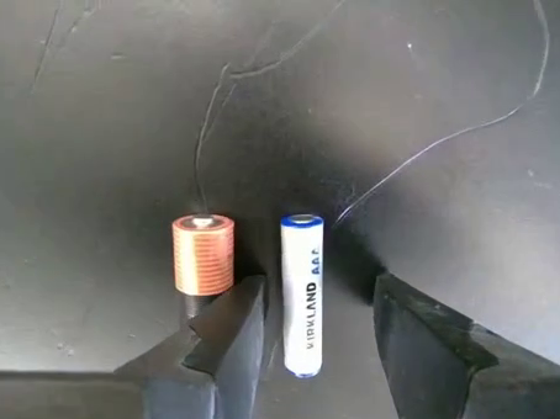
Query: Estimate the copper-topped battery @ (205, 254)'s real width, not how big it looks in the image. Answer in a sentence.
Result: The copper-topped battery @ (205, 254) is approximately 1.3 cm in width.
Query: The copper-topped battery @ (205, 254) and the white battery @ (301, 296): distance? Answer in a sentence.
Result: The 3D distance between the copper-topped battery @ (205, 254) and the white battery @ (301, 296) comes to 2.5 cm.
